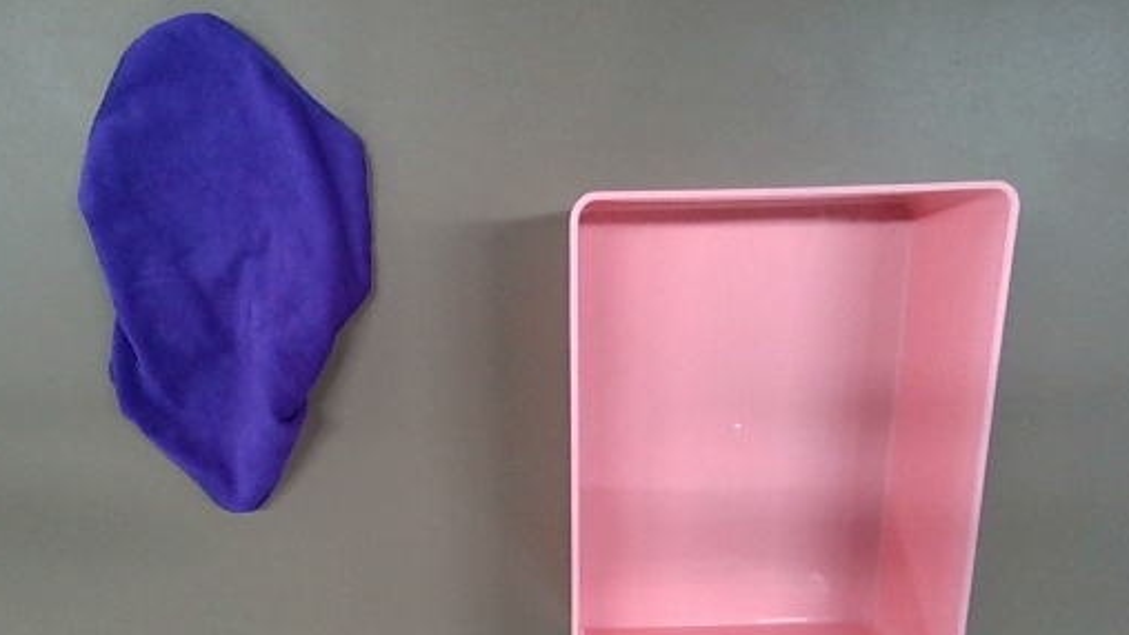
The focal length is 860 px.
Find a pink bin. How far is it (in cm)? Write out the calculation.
Location: (787, 347)
Endpoints: (572, 449), (985, 449)
Size in the image = 985 − 572 = 413 px
True size ≈ 25.0 cm
Distance = focal length × true size ÷ size in the image = 860 × 25.0 ÷ 413 = 52.1 cm
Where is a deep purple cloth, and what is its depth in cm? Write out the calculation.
Location: (225, 189)
Endpoints: (130, 417), (291, 78)
Size in the image = √((291 − 130)² + (417 − 78)²) = 375 px
True size ≈ 25.2 cm
Distance = focal length × true size ÷ size in the image = 860 × 25.2 ÷ 375 = 57.8 cm
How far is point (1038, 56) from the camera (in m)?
0.528
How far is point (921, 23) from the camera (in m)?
0.525
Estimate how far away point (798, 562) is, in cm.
61.3
